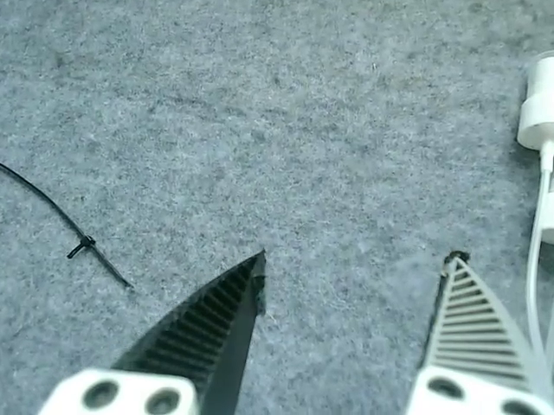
camera-to-carpet at (260, 112) distance	203 millimeters
Euclidean distance the carpet at (260, 112) to pixel (199, 190)	51 millimeters
sensor-to-pixel (12, 234) distance	202 millimeters
pixel (164, 294) z-depth	183 millimeters
camera-to-pixel (531, 41) distance	194 millimeters
deeper object, pixel (199, 190) vs pixel (226, 304)	pixel (199, 190)
pixel (531, 41) to pixel (12, 234) straight line	280 millimeters
